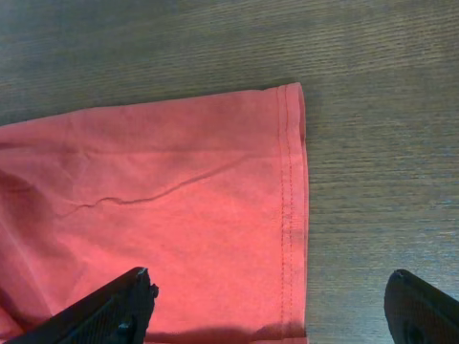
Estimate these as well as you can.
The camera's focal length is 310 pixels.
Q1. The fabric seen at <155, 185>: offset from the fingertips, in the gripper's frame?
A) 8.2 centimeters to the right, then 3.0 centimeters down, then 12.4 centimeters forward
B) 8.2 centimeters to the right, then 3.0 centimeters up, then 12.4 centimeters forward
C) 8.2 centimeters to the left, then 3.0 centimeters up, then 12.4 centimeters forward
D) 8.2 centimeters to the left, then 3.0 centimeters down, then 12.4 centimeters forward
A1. D

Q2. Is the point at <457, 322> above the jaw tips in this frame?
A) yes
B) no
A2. B

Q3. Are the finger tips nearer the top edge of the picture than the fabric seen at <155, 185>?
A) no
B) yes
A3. A

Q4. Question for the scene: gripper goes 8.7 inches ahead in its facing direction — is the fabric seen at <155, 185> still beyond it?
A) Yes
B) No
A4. B

